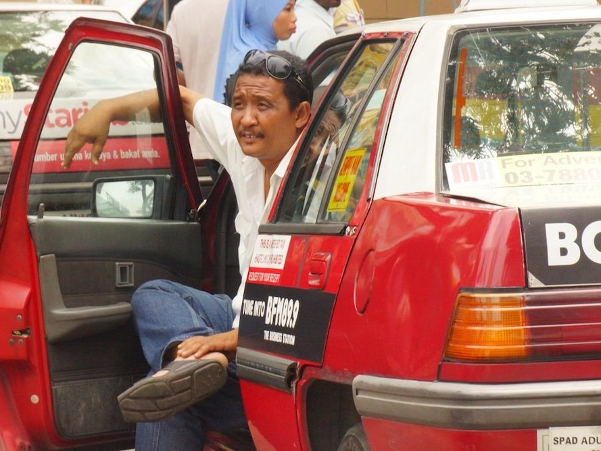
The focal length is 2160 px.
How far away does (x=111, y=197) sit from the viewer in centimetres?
747

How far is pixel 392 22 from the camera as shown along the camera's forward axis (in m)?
6.06

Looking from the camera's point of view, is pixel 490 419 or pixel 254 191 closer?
pixel 490 419

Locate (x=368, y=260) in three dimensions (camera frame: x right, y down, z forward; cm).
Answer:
(16, 8, 497)

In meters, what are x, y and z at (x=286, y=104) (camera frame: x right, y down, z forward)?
(-0.05, -0.39, 6.95)

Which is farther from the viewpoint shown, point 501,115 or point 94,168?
point 94,168

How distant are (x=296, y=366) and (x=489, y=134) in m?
0.83

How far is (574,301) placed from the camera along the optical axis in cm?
445

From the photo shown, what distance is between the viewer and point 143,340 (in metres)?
6.82

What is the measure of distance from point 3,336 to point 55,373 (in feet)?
0.73

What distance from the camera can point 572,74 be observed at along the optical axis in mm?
5327

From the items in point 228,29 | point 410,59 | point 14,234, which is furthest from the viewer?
point 228,29

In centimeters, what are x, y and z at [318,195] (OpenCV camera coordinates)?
(5, -8, 585)

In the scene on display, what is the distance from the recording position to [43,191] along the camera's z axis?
22.8ft

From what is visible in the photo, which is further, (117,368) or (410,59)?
(117,368)

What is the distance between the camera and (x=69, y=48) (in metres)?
6.93

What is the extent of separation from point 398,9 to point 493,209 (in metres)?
19.0

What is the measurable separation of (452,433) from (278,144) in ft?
8.59

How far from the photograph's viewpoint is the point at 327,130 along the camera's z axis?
6.09 meters

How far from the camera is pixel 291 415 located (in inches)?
218

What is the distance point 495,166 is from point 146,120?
121 inches

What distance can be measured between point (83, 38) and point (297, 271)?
171cm

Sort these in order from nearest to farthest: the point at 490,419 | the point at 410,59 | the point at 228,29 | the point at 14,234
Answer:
the point at 490,419 → the point at 410,59 → the point at 14,234 → the point at 228,29
